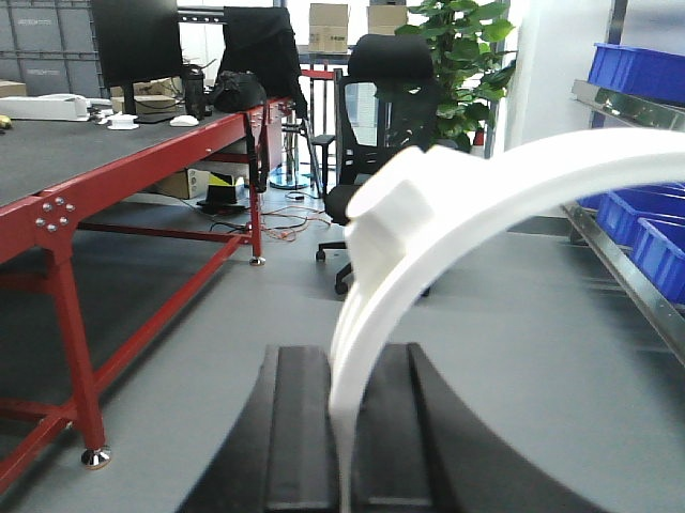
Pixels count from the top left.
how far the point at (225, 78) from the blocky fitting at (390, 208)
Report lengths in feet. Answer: 8.4 ft
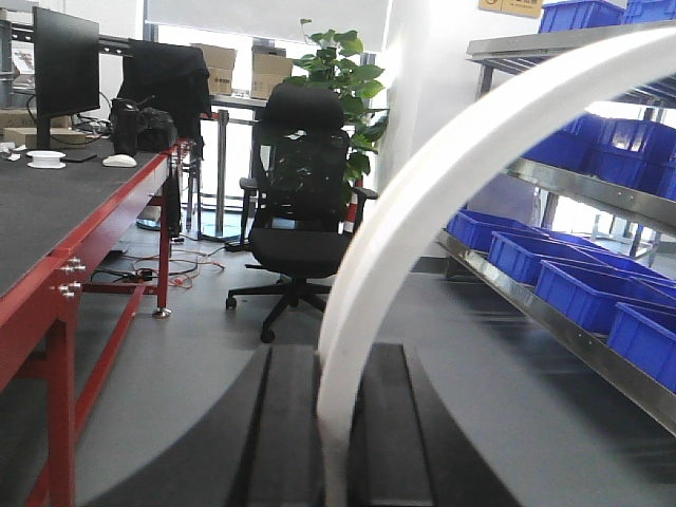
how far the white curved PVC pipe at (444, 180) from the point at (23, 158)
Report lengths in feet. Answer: 6.0 ft
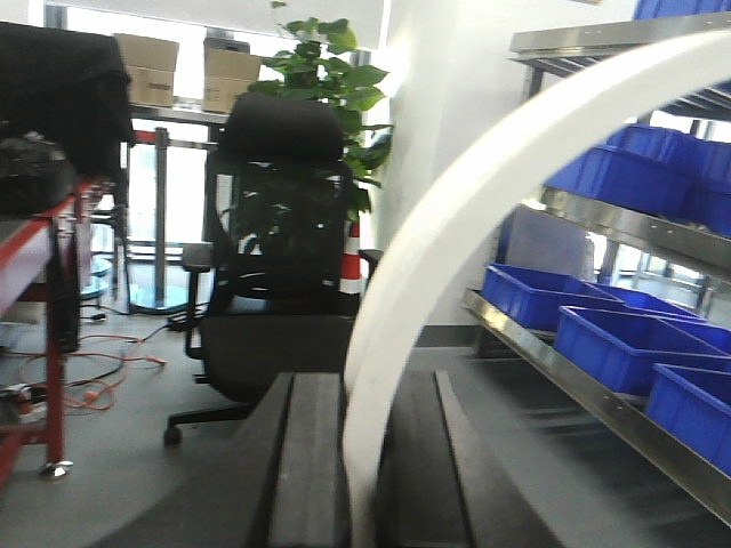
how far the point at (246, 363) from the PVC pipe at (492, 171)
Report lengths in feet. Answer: 5.2 ft
